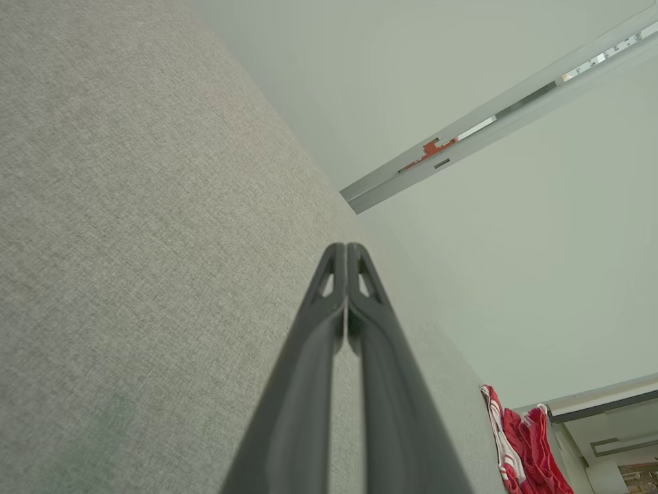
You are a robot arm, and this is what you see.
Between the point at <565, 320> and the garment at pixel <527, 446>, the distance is 493 millimeters.
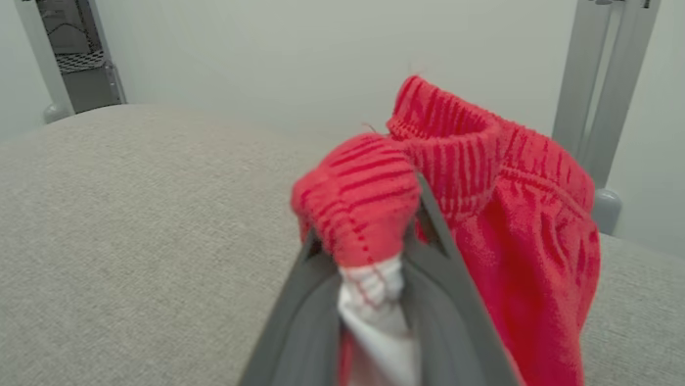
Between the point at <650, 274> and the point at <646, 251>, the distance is 29 millimeters.
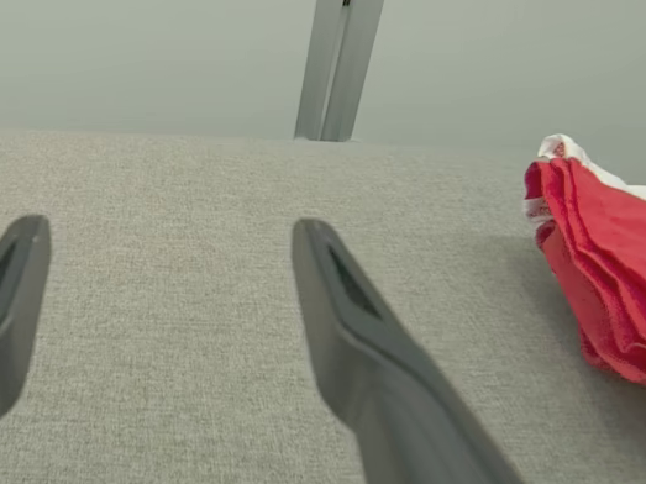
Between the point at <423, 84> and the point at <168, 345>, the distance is 626 millimeters.
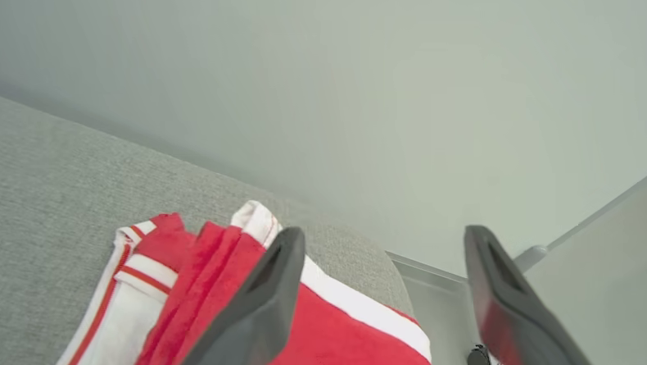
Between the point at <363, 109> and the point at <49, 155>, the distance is 375 millimeters.
